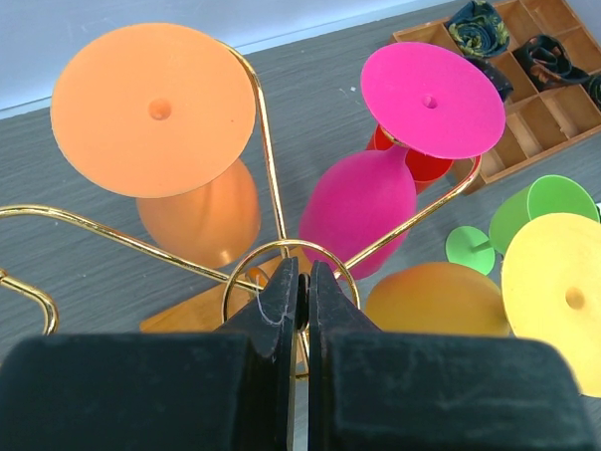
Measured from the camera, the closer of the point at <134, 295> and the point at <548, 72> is the point at <134, 295>.
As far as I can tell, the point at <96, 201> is 47.3 cm from the camera.
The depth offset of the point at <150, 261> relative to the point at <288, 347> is 39.0 cm.
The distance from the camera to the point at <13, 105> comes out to 48.9 cm.
